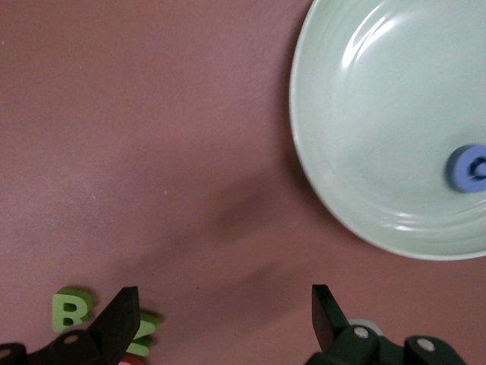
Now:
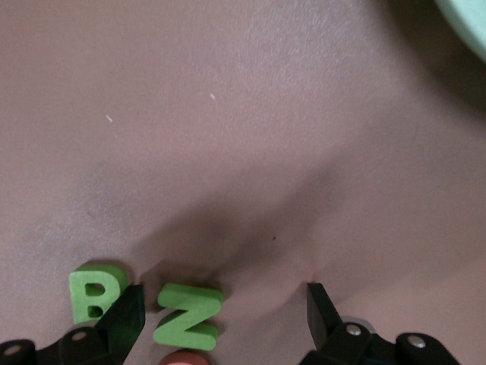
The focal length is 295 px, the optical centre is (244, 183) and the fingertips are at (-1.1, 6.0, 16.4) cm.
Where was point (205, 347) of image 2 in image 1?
[141, 354]
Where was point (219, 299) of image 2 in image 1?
[154, 322]
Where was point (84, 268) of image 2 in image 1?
[63, 291]
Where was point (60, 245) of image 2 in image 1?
[48, 273]
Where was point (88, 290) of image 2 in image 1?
[65, 307]
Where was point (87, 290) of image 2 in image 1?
[64, 307]
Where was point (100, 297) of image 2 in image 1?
[73, 313]
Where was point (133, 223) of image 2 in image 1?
[101, 264]
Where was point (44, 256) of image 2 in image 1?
[35, 280]
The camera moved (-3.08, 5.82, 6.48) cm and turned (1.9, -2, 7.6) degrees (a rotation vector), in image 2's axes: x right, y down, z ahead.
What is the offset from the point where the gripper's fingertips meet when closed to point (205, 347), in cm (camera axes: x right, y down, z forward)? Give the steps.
Match in image 1: (141, 354)
Lens distortion: small
With the camera's turn undone = (141, 354) rotated by (-1.9, 2, -7.6) degrees = (175, 377)
Shift in x = 175 − 205 = -30 px
Pixels from centre = 175 − 244 = -69 px
Depth = (focal length × move right − pixels from centre × move ahead) ÷ shift = (295 × (-3.08) − (-69) × 6.48) ÷ (-30) = (-908.6 − (-447.12)) ÷ (-30) = -461.48 ÷ (-30) = 15.4 cm
Right of the camera ≈ -2.1 cm
Down from the camera ≈ 8.7 cm
Offset = (right, down, depth) − fingertips = (-2.1, 8.7, 15.4) − (-1.1, 6.0, 16.4) = (-1.0, 2.7, -1.0) cm
Would closing now pinch that exact spot? no
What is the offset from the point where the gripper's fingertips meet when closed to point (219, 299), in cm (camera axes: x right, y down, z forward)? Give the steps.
Match in image 1: (154, 322)
Lens distortion: small
With the camera's turn undone = (154, 322) rotated by (-1.9, 2, -7.6) degrees = (184, 343)
Shift in y = 343 − 299 = 44 px
Pixels from centre = 343 − 183 = 160 px
Depth = (focal length × move down − pixels from centre × move ahead) ÷ shift = (295 × 5.82 − 160 × 6.48) ÷ 44 = (1716.9 − 1036.8) ÷ 44 = 680.1 ÷ 44 = 15.5 cm
Right of the camera = (x − centre x) × depth ÷ focal length = (219 − 244) × 15.5 ÷ 295 = -1.3 cm
Down from the camera = (y − centre y) × depth ÷ focal length = (299 − 183) × 15.5 ÷ 295 = 6.1 cm
Offset = (right, down, depth) − fingertips = (-1.3, 6.1, 15.5) − (-1.1, 6.0, 16.4) = (-0.2, 0.1, -0.9) cm
Would closing now pinch that exact spot? yes
